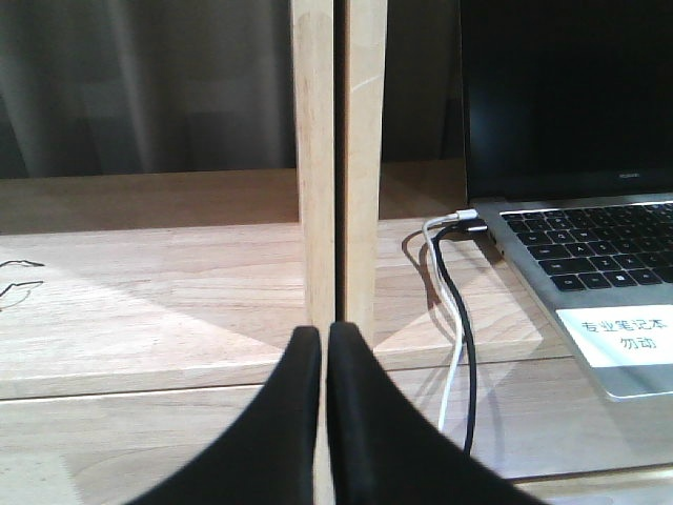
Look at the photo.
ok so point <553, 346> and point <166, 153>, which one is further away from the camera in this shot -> point <166, 153>
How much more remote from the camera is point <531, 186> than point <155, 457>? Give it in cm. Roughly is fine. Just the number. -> 12
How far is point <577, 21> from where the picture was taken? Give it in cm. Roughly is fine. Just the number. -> 47
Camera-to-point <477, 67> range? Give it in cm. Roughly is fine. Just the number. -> 47
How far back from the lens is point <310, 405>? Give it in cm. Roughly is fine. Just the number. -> 8
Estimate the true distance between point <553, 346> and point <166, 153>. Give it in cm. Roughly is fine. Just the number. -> 51
